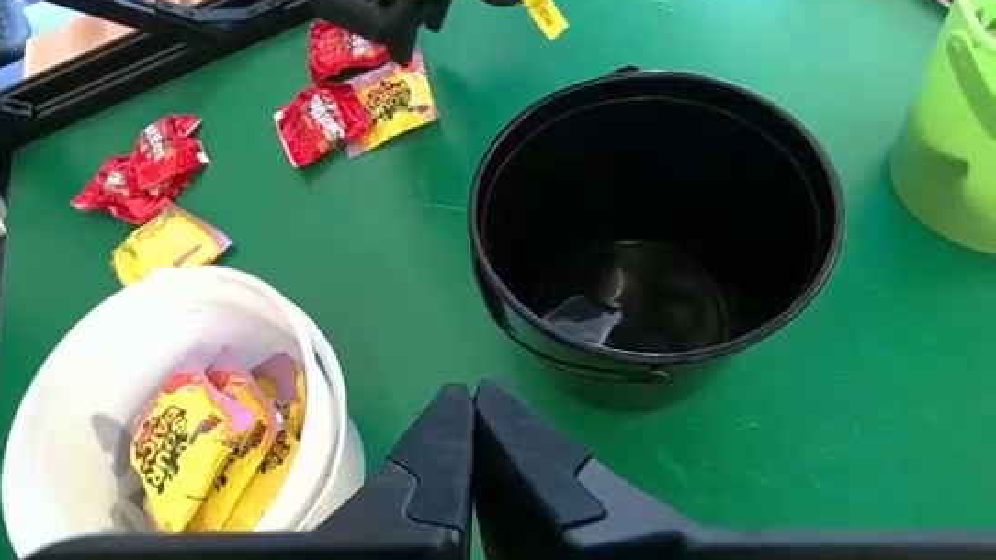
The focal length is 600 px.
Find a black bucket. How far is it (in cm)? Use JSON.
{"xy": [658, 210], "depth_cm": 33.5}
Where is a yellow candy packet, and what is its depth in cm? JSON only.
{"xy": [394, 90], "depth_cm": 46.9}
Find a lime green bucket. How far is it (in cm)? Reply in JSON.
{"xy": [945, 151], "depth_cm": 29.1}
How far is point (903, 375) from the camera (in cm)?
29.7
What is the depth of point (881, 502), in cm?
27.4
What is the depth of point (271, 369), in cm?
32.4
